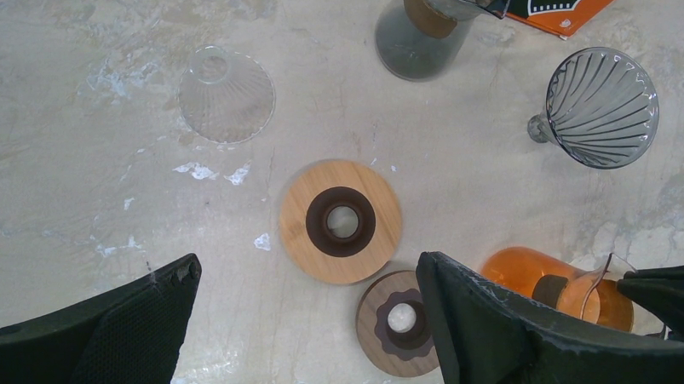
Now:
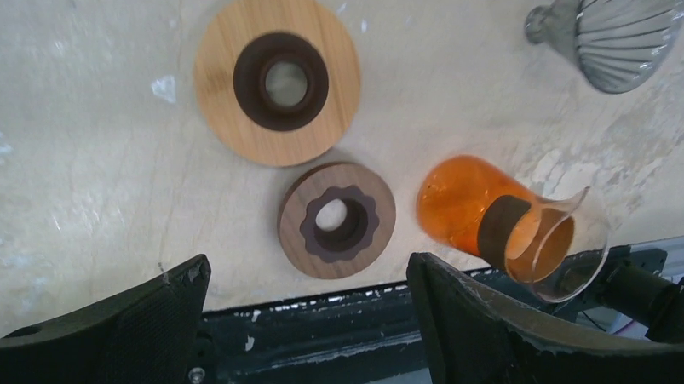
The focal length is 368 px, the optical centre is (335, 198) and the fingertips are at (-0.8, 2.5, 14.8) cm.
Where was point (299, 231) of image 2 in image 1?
[375, 334]
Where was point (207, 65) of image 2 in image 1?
[287, 220]
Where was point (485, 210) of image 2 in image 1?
[532, 291]
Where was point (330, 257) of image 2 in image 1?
[407, 355]
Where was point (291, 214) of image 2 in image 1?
[365, 320]
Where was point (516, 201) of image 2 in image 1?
[556, 279]
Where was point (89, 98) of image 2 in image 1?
[217, 258]
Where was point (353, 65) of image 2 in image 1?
[391, 197]
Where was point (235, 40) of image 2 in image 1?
[304, 200]
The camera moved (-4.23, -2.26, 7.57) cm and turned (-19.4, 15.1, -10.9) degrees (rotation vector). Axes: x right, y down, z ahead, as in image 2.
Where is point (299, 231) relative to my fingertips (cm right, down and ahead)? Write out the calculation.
In image 1: (375, 334)
Lens distortion: small
Without the rotation = (375, 334) rotated by (19.4, -15.1, 10.9) degrees = (264, 200)
Parallax in x = 264 − 299 = -35 px
Pixels from centre = 264 − 335 = -71 px
Depth = (focal length × move right − pixels from centre × move ahead) / parallax = (368 × (-4.23) − (-71) × 7.57) / (-35) = (-1556.64 − (-537.47)) / (-35) = -1019.17 / (-35) = 29.1 cm
Right of the camera = (x − centre x) × depth / focal length = (299 − 335) × 29.1 / 368 = -2.8 cm
Down from the camera = (y − centre y) × depth / focal length = (231 − 198) × 29.1 / 368 = 2.6 cm
From the fingertips = (right, down, depth) − fingertips = (-2.8, 2.6, 29.1) − (-0.8, 2.5, 14.8) = (-2.0, 0.1, 14.3) cm
Would closing now pinch that exact spot? no
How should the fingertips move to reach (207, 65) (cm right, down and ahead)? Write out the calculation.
In image 1: (287, 220)
Lens distortion: small, but there's too little parallax to triangulate reliably
Estimated depth ≈ 24.0 cm
Right of the camera = (x − centre x) × depth / focal length = (207 − 335) × 24.0 / 368 = -8.3 cm
Down from the camera = (y − centre y) × depth / focal length = (65 − 198) × 24.0 / 368 = -8.7 cm
From the fingertips = (right, down, depth) − fingertips = (-8.3, -8.7, 24.0) − (-0.8, 2.5, 14.8) = (-7.5, -11.2, 9.2) cm
Would closing now pinch that exact spot? no
